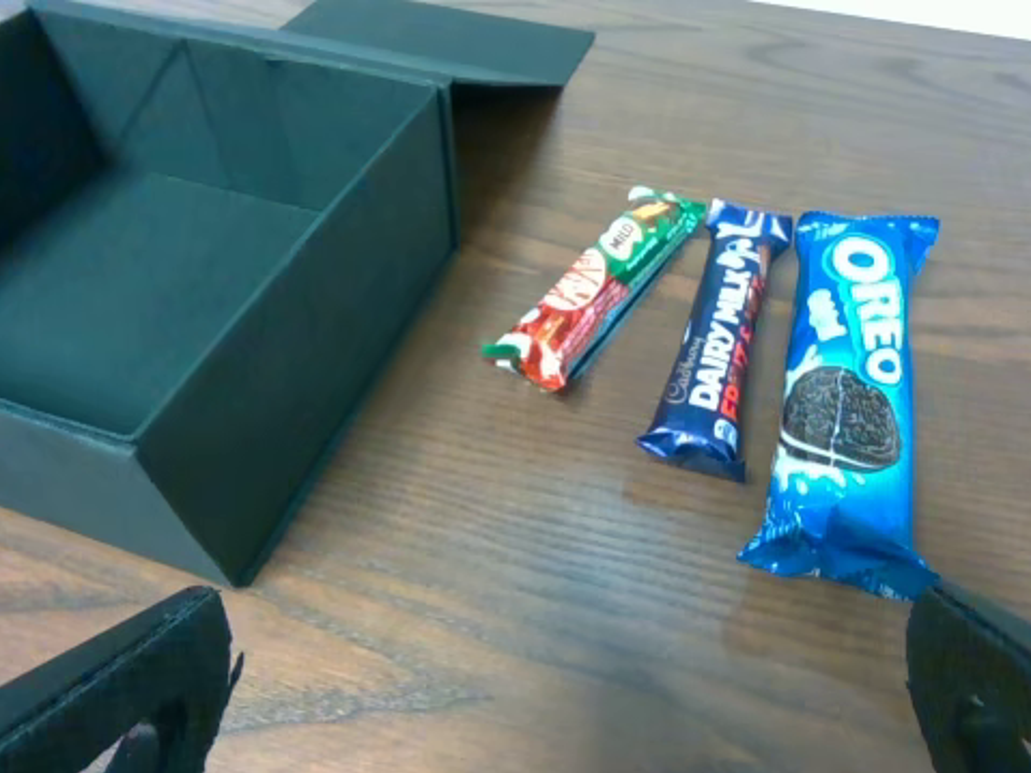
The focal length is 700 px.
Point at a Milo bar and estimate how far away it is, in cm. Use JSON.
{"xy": [552, 343], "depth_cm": 26.0}
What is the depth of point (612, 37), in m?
0.470
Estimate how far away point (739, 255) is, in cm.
29.6
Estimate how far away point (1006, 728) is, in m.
0.073
